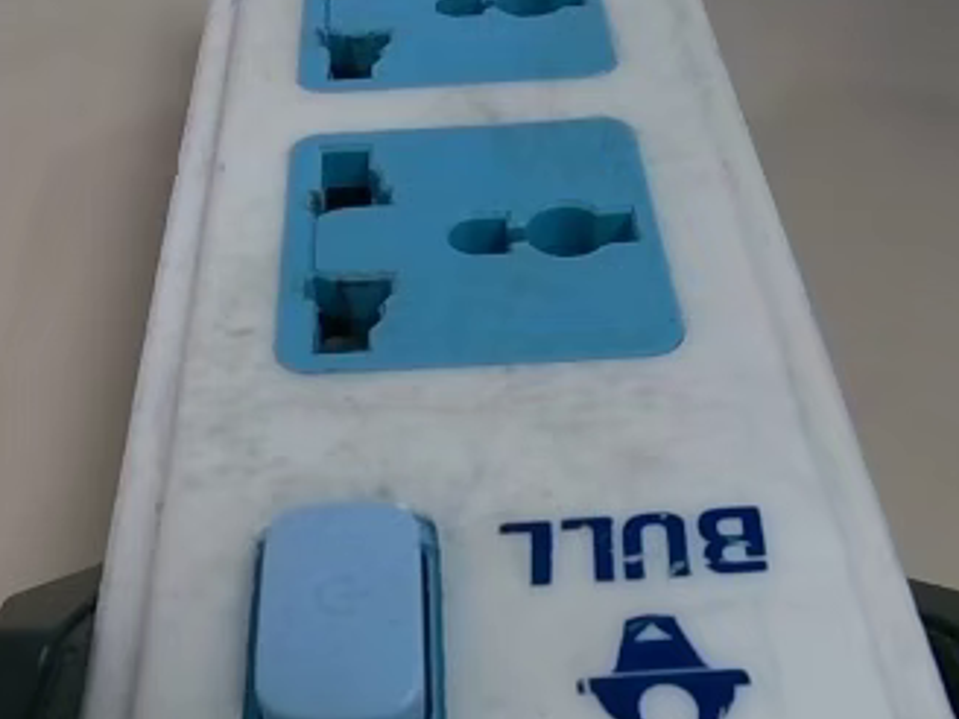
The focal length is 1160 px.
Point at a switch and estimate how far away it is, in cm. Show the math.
Location: (343, 583)
Edge pixels: (255, 631), (428, 631)
Size in pixels = 428 − 255 = 173 px
Actual size ≈ 1.1 cm
Distance = focal length × actual size ÷ size in pixels = 1160 × 1.1 ÷ 173 = 7.4 cm
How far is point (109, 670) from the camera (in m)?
0.07
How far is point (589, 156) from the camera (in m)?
0.10
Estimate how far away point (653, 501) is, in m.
0.08
